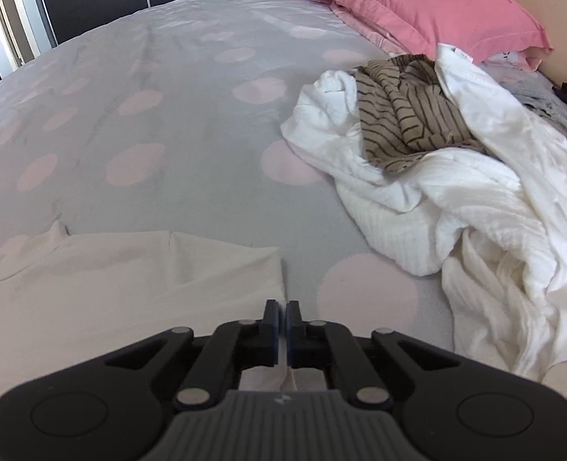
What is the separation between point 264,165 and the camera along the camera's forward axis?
0.285m

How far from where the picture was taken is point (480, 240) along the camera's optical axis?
0.169 metres

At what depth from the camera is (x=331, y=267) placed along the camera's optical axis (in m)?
0.217

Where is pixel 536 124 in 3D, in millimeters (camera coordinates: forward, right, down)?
(232, 275, -117)

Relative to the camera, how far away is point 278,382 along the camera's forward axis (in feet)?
0.498

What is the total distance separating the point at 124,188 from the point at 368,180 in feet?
0.758

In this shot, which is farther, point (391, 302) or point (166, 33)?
point (166, 33)

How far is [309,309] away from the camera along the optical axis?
0.651 feet

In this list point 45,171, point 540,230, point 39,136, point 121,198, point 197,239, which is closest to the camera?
point 540,230

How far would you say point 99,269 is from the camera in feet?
0.726

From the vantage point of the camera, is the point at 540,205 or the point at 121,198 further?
the point at 121,198

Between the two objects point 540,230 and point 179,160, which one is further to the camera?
point 179,160

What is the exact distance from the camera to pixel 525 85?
344mm

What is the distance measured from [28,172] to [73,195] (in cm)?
14.0

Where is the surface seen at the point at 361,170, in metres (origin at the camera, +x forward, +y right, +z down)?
(0.230, 0.060, -0.047)

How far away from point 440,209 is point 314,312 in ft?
0.372

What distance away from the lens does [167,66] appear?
0.458m

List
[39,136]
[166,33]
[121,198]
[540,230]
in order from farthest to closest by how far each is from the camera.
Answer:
1. [166,33]
2. [39,136]
3. [121,198]
4. [540,230]

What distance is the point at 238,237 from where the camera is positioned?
0.237 metres

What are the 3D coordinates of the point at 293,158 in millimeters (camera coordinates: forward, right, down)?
(289, 10, -69)

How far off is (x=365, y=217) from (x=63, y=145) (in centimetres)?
40.7

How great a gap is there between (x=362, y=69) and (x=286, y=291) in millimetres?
302

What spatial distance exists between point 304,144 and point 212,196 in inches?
3.81
